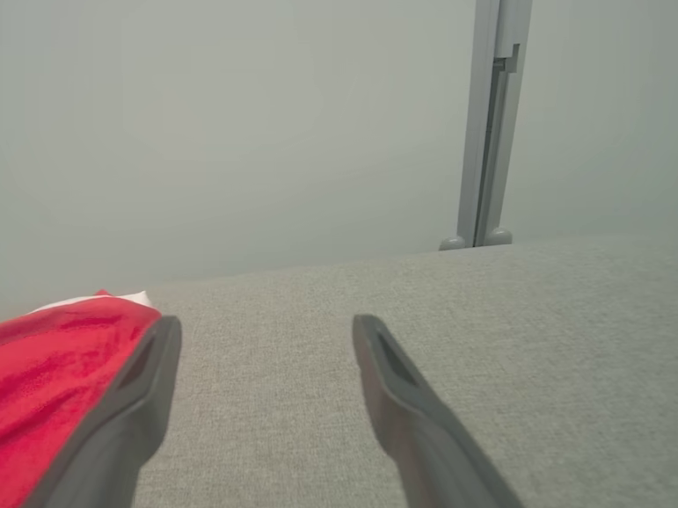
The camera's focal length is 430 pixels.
> The surface at column 571, row 83 further away than the surface at column 617, row 257?
Yes
> Depth estimate for the surface at column 555, row 338, please.
25.3 cm
> please estimate depth for the surface at column 143, row 101
56.2 cm
> How far away does the surface at column 463, row 221 sit from the point where this was shot?
71.7 cm
> Quick check: how far is the surface at column 463, row 221 from the surface at column 571, row 83?
22.7 cm
> Quick sanity check: the surface at column 64, row 61 more than 20 cm out from the camera?
Yes
> Guess how far the surface at column 325, row 83 is from the lens.
59.4 cm
> How far is it from the surface at column 143, row 101 over to the surface at column 64, row 61?
10.8 cm
